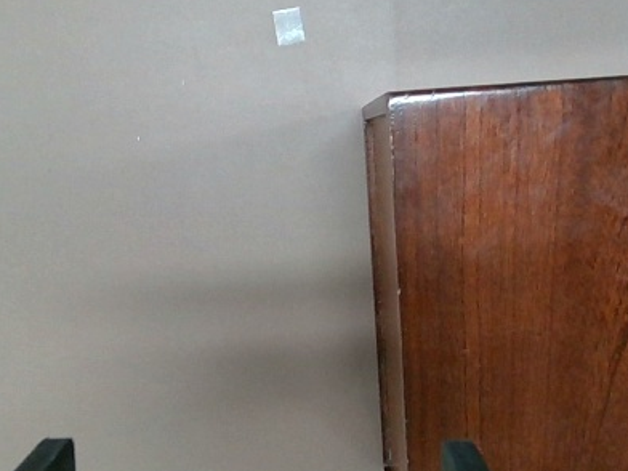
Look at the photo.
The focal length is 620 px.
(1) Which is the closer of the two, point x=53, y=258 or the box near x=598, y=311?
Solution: box near x=598, y=311
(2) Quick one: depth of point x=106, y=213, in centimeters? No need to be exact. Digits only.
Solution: 56
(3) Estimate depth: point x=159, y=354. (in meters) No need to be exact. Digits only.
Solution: 0.58
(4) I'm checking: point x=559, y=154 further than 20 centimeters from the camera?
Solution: Yep
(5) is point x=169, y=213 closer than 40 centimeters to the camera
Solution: Nope
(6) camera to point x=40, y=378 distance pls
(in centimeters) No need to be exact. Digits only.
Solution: 59
